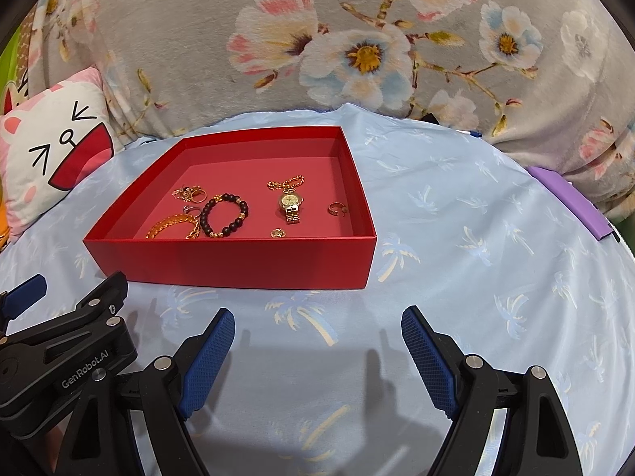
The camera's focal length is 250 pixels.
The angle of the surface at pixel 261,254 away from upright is 2 degrees.
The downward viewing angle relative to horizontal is 40 degrees.
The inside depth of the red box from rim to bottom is 47 millimetres.
